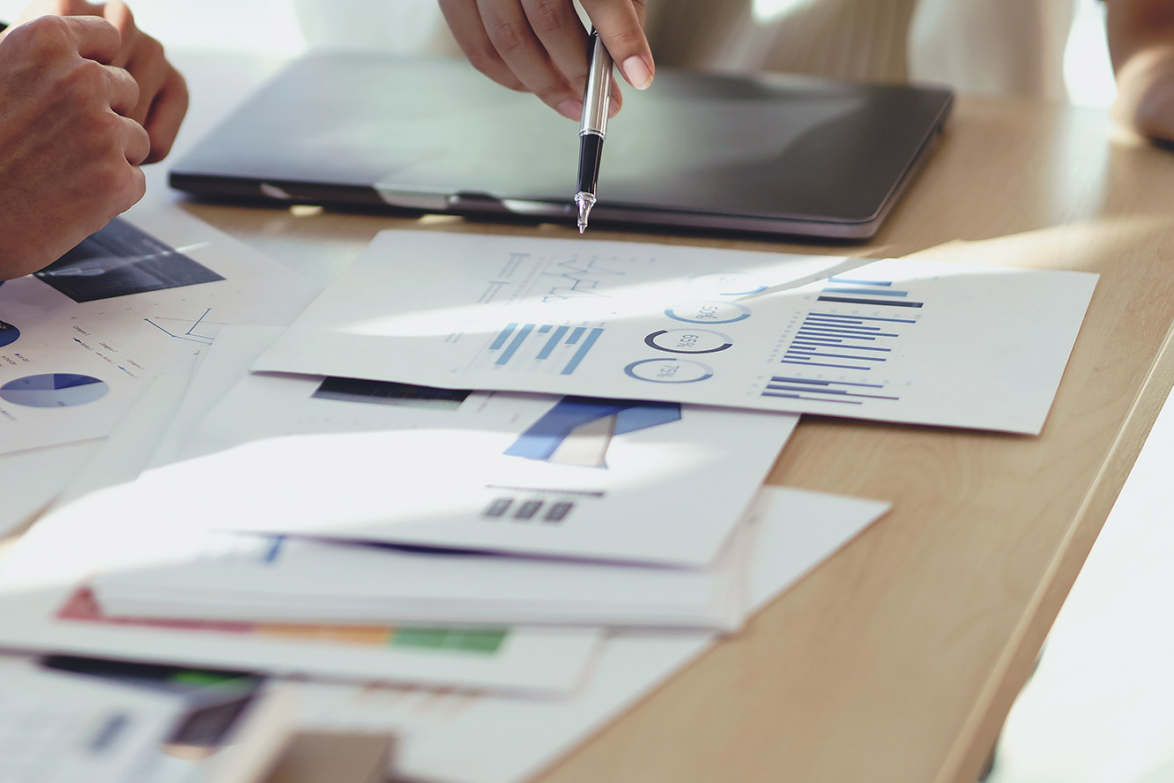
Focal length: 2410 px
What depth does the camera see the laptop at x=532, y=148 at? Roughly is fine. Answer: 107 centimetres.
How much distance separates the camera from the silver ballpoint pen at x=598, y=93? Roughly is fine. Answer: 97 centimetres.
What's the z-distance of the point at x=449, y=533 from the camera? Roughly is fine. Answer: 73 centimetres.
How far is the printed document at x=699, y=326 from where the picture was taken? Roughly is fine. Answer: 88 centimetres.
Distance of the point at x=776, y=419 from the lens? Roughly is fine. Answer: 81 centimetres.
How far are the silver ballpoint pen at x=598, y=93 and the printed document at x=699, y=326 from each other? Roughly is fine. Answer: 13 centimetres.
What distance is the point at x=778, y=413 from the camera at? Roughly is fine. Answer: 81 centimetres.
